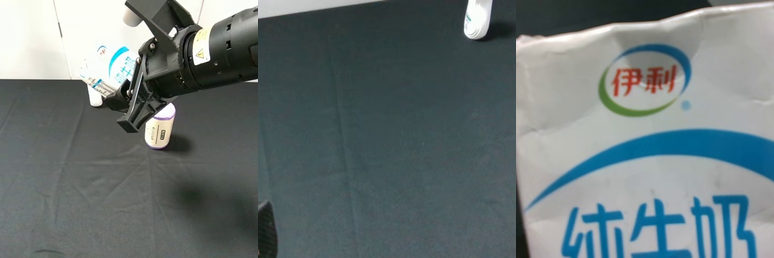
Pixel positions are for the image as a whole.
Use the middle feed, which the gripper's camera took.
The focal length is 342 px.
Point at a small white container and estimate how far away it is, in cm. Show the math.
Location: (478, 20)
Edges: (465, 17), (489, 20)
Size in the image = √((489 - 465)² + (20 - 17)²) = 24 px
True size ≈ 4.1 cm
Depth = focal length × true size / size in the image = 342 × 4.1 / 24 = 58.4 cm
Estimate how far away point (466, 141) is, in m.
0.501
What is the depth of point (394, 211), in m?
0.446
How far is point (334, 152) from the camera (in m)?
0.495
